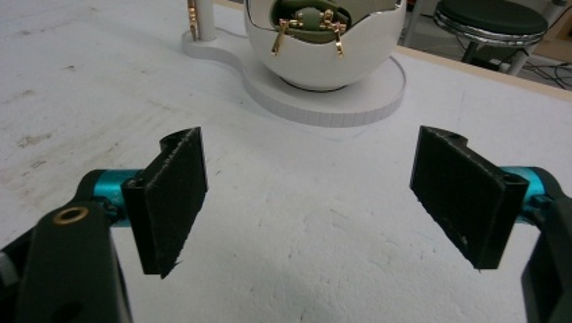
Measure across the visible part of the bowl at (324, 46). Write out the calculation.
Physical size ≈ 11.2 cm
Edge pixels: (252, 45), (393, 45)
Size in pixels = 393 − 252 = 141 px
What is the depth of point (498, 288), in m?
0.157
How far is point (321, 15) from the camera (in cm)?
21.0
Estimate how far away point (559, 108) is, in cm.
29.3
